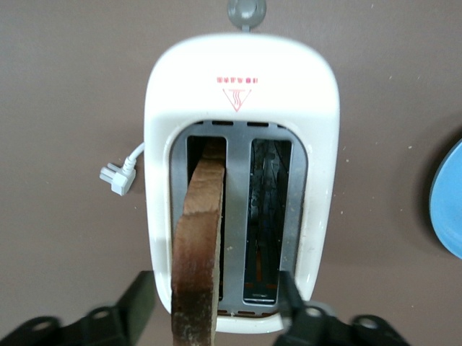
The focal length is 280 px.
Input: Current distance from fingertips to the blue plate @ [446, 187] (inches)? Leave out the unit.
Output: 12.3
